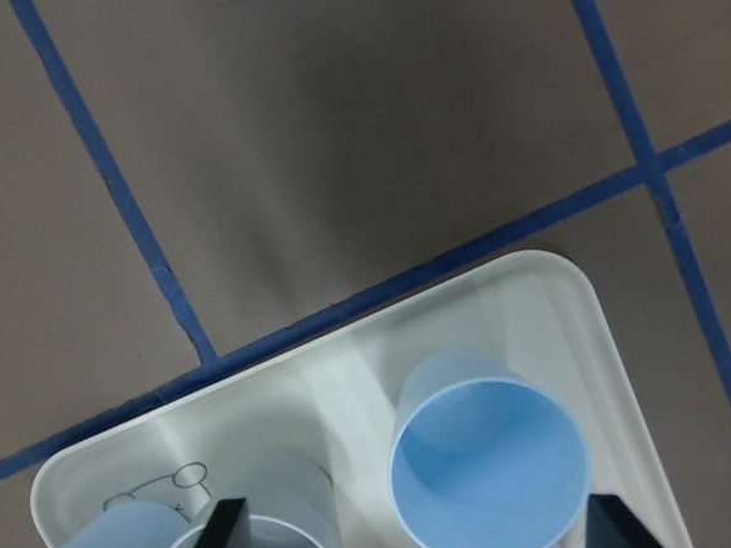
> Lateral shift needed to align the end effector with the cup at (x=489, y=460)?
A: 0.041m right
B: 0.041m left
A
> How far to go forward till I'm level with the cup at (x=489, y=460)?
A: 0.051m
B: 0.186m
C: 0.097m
C
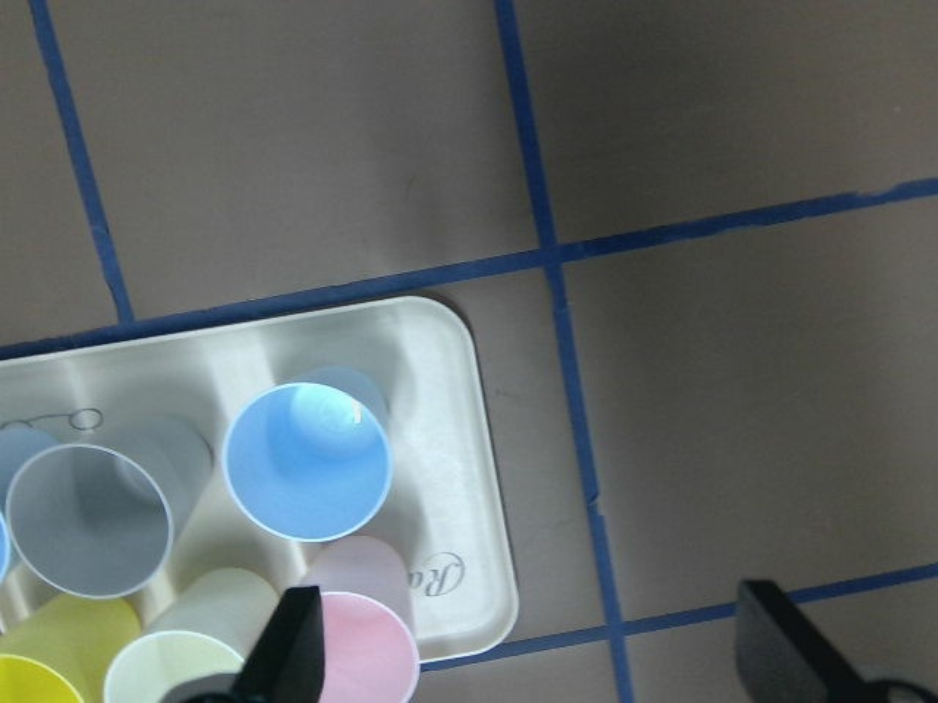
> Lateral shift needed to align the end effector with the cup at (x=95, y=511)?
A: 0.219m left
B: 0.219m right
A
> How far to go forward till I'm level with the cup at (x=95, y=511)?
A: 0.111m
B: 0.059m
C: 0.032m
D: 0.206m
D
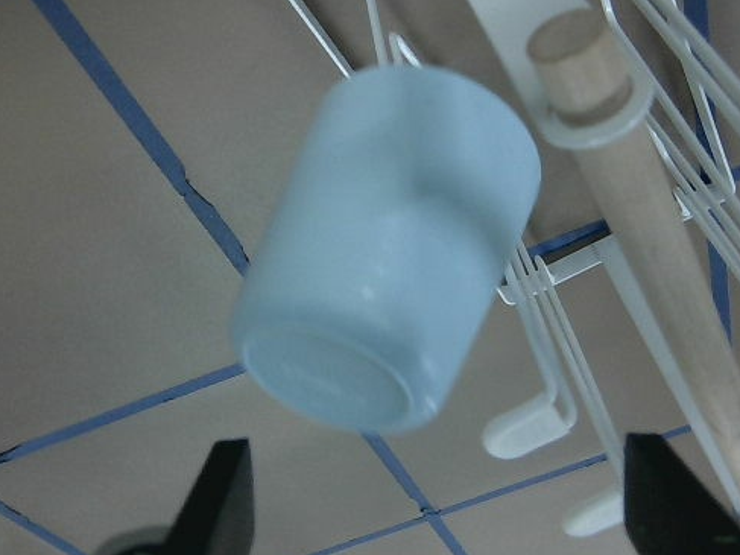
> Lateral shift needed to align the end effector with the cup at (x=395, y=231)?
0.009m left
